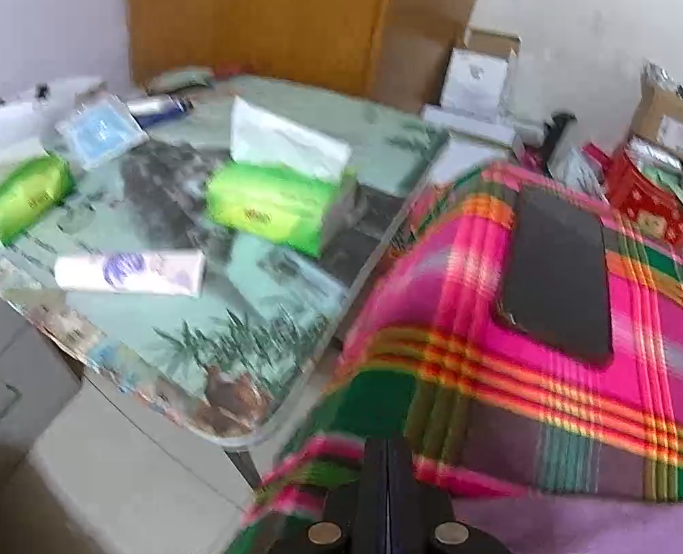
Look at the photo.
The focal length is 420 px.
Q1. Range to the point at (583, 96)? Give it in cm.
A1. 97.8 cm

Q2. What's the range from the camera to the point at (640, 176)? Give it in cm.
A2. 79.0 cm

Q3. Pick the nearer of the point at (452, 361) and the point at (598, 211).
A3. the point at (452, 361)

